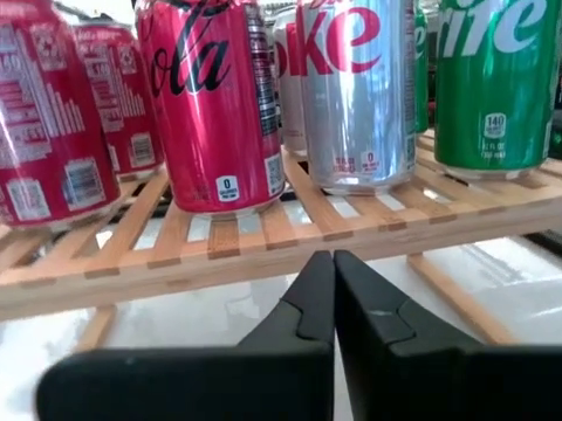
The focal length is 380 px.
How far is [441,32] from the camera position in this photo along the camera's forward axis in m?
0.217

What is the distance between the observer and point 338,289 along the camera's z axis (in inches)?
3.51

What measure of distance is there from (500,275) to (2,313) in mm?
450

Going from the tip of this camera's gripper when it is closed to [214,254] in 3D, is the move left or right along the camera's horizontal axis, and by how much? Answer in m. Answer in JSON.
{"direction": "left", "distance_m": 0.045}

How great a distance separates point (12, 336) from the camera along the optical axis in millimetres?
424

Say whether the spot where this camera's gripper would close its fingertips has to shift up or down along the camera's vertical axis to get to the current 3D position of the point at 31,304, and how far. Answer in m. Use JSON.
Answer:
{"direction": "down", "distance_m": 0.023}

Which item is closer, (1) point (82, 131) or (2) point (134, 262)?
(2) point (134, 262)

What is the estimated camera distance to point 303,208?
0.720 feet

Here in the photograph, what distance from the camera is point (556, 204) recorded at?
19.3cm

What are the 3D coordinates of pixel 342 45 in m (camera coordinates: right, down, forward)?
(0.031, -0.084, 0.190)

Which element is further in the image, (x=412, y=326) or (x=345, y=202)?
(x=345, y=202)

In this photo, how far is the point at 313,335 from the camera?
0.062 meters

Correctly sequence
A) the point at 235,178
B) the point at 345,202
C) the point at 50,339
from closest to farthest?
the point at 235,178, the point at 345,202, the point at 50,339

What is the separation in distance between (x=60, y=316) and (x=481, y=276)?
0.492 metres

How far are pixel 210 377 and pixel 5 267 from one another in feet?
0.631

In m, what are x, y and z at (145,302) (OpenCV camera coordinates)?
(-0.162, 0.111, 0.464)

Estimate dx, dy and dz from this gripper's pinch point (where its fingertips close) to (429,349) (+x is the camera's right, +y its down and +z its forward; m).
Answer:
(0.008, 0.003, -0.052)

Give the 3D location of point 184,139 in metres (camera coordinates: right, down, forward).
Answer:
(-0.048, -0.035, 0.190)

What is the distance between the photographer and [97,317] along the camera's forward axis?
434 mm

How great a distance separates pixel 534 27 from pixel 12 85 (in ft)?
0.862

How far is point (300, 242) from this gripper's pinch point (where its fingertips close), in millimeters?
71

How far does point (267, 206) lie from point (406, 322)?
6.08 inches

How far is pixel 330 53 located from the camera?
0.194 meters

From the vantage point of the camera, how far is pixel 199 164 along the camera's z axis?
0.193 meters

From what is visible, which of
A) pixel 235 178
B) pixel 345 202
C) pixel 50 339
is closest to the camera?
pixel 235 178

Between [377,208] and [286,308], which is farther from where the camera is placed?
[377,208]

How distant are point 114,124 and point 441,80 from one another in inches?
9.61
